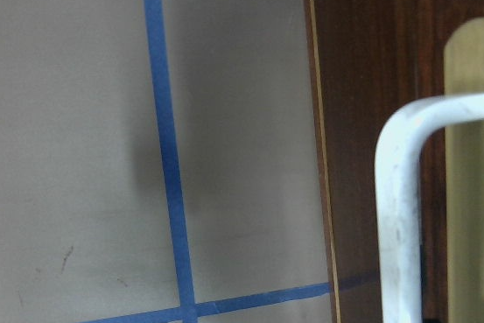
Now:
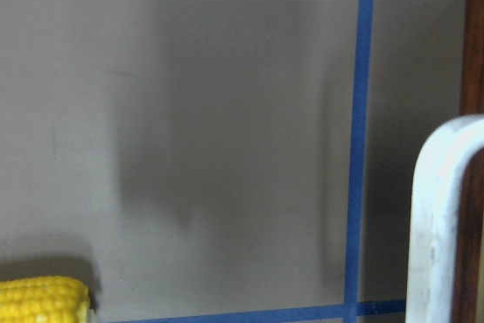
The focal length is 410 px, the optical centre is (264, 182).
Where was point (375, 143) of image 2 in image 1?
[188, 139]
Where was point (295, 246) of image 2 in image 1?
[117, 252]
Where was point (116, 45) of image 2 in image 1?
out of view
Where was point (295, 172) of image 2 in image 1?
[104, 176]
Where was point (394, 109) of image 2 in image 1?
[206, 102]
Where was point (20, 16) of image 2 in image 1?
out of view
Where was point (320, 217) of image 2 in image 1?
[141, 220]
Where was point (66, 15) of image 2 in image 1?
out of view
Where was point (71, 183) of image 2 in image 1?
out of view
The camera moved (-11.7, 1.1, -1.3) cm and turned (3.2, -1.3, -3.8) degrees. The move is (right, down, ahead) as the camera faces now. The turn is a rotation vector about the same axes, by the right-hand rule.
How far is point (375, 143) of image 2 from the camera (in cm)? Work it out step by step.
Same point in image 1: (188, 139)
Lens distortion: small
Without the rotation = (188, 139) rotated by (-3.2, 1.3, 3.8) degrees = (200, 158)
Parallax in x = 200 - 375 = -175 px
Pixels from centre = 200 - 264 = -64 px
Depth = (focal length * move right - pixels from centre * move ahead) / parallax = (410 * (-11.7) - (-64) * (-1.3)) / (-175) = (-4797 - 83.2) / (-175) = -4880.2 / (-175) = 27.9 cm
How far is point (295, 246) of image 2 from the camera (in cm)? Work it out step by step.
Same point in image 1: (117, 252)
Lens distortion: small
Without the rotation = (117, 252) rotated by (-3.2, 1.3, 3.8) degrees = (121, 265)
Parallax in x = 121 - 295 = -174 px
Pixels from centre = 121 - 264 = -143 px
Depth = (focal length * move right - pixels from centre * move ahead) / parallax = (410 * (-11.7) - (-143) * (-1.3)) / (-174) = (-4797 - 185.9) / (-174) = -4982.9 / (-174) = 28.6 cm
